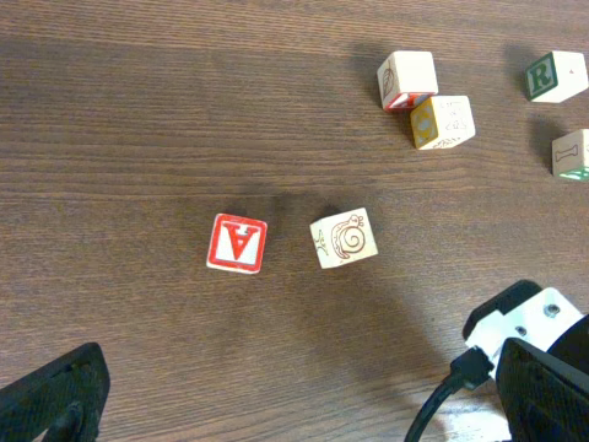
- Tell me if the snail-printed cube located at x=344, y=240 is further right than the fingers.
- Yes
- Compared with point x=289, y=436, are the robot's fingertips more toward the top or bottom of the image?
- Top
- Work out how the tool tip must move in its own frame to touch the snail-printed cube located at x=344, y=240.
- 25 mm to the right, 45 mm down, 143 mm forward
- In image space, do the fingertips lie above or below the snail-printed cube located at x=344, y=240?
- Below
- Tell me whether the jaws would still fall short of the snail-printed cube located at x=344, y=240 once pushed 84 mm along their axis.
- Yes
